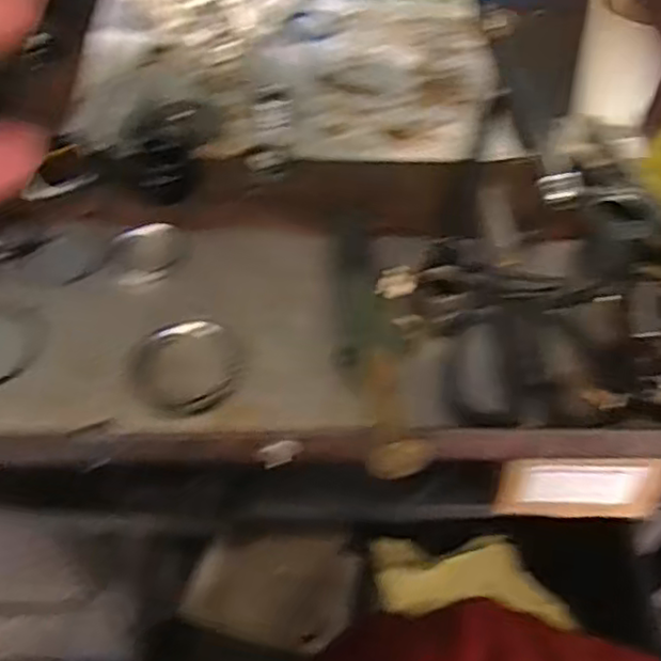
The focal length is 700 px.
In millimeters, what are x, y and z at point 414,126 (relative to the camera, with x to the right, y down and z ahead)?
(59, -142, 473)

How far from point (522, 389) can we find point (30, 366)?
245mm

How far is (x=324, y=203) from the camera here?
439 millimetres

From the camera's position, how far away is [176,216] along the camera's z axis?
0.411 meters

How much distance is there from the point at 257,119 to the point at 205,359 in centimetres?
18.6

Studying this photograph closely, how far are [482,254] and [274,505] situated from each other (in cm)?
19.4

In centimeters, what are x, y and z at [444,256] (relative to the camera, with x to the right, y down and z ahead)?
(6.6, -4.3, 39.6)

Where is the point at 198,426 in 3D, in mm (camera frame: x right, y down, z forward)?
(-60, 43, 331)

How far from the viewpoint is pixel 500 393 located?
1.155ft

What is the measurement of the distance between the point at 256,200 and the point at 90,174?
9.9cm

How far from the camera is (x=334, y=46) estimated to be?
52.5 centimetres

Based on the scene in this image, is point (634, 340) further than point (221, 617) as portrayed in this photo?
No

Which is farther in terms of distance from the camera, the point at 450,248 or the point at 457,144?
the point at 457,144

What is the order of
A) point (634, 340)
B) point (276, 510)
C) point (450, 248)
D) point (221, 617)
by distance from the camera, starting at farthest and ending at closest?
point (221, 617), point (276, 510), point (450, 248), point (634, 340)

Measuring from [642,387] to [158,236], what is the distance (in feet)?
0.888

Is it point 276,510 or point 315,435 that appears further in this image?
point 276,510

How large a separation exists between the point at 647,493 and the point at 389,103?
0.303 metres

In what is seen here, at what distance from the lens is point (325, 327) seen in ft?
1.239

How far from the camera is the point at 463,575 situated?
0.498m

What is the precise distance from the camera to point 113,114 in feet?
1.504

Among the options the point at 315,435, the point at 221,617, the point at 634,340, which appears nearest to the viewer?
the point at 315,435

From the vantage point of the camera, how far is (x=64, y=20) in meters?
0.520

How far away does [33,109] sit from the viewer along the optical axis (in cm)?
51.8
